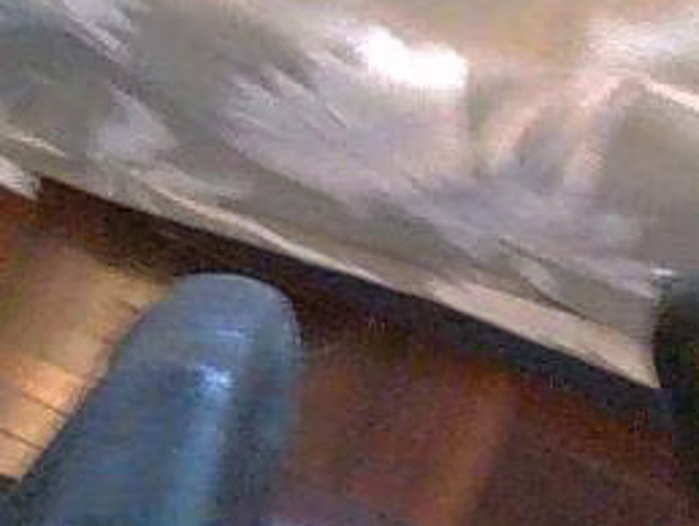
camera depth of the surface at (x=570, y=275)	41.3 cm
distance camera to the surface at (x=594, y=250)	38.4 cm
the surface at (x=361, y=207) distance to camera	43.1 cm
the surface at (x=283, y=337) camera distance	9.3 cm
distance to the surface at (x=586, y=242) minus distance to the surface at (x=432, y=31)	8.3 cm
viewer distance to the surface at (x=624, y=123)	30.3 cm
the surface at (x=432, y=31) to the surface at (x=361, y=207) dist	14.2 cm
